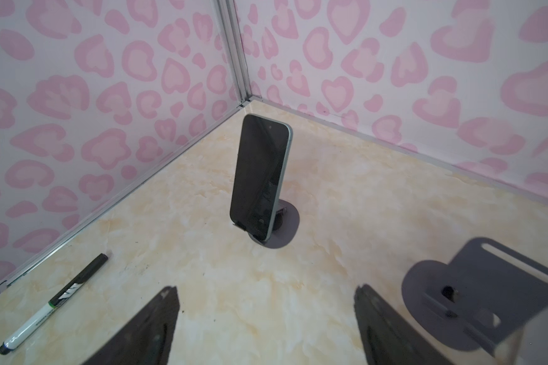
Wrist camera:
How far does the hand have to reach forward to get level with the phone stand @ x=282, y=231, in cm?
20.0 cm.
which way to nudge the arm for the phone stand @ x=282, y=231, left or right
Right.
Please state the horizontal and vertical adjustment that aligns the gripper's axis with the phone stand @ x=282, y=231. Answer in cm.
Right by 2.7 cm, down by 13.0 cm.
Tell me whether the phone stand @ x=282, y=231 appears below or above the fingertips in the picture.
Above.
